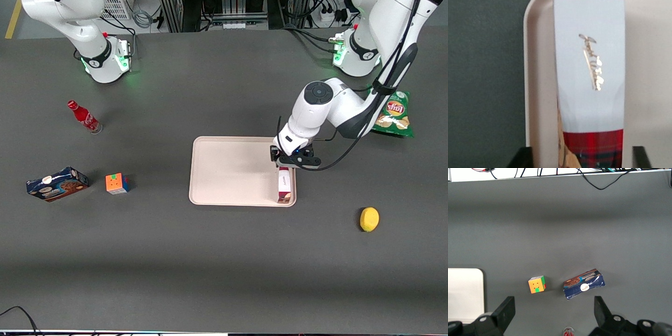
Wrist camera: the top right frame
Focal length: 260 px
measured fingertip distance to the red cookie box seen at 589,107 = 4.2 centimeters.
